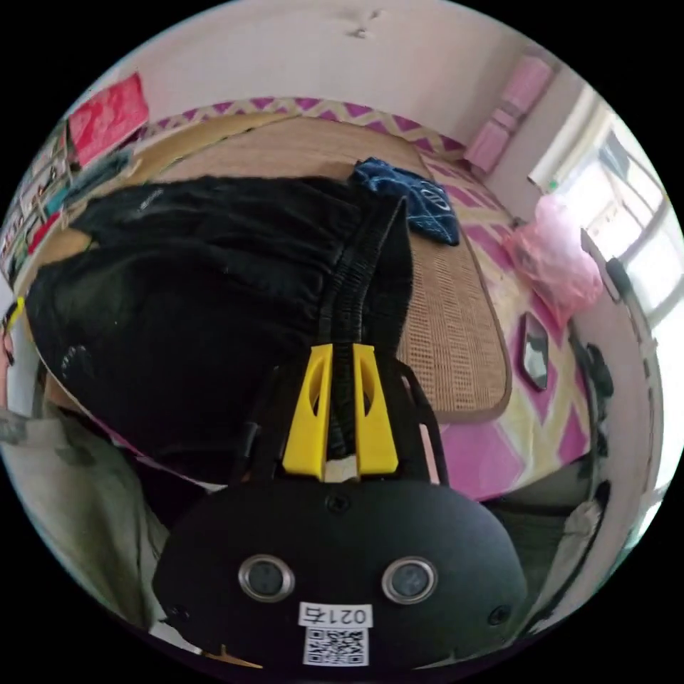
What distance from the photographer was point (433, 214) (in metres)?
0.53
